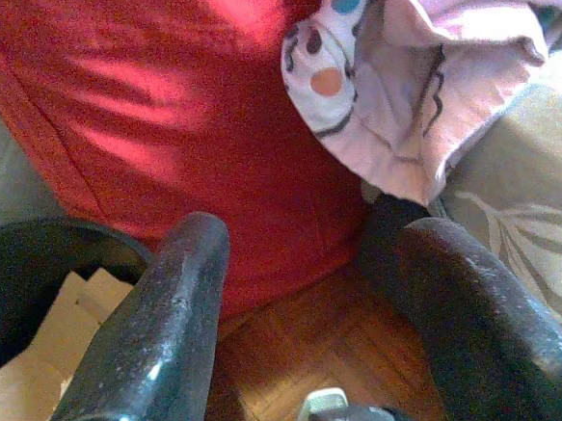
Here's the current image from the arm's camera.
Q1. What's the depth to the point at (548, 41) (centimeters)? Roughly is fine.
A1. 34cm, roughly.

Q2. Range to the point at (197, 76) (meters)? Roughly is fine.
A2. Roughly 0.32m.

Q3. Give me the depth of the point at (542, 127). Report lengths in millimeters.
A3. The point at (542, 127) sits about 319mm away.

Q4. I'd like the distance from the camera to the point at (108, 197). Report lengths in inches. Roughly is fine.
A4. I'd say 15in.

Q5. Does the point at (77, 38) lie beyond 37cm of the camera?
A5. No

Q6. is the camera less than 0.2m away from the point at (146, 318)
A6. Yes

